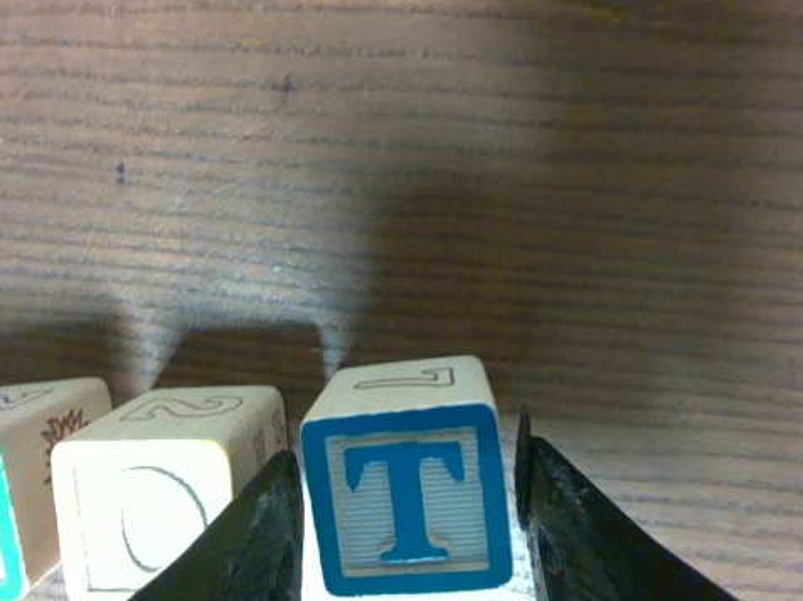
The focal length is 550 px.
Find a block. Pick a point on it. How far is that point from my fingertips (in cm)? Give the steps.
Where the fingertips would meet: at (397, 496), depth ≈ 9.5 cm
Block: at (401, 450), depth ≈ 8.2 cm
Ahead = object depth − fingertip depth = 8.2 − 9.5 = -1.3 cm
Right of the fingertips ≈ 0.1 cm
Down from the fingertips ≈ -1.2 cm
Total distance = √(ahead² + right² + down²) = √((-1.3)² + 0.1² + (-1.2)²) = 1.8 cm
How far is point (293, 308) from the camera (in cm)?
11.2
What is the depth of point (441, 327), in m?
0.110
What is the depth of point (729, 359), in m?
0.106
